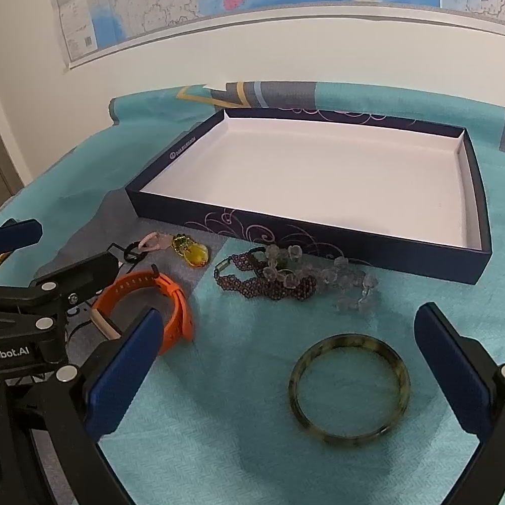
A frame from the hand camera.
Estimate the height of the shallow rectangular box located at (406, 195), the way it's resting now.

0.030 meters

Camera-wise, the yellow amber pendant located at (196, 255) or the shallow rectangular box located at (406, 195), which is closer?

the yellow amber pendant

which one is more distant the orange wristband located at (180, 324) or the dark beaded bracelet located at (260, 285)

the dark beaded bracelet

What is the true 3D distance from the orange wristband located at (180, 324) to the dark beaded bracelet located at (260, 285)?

0.058 meters

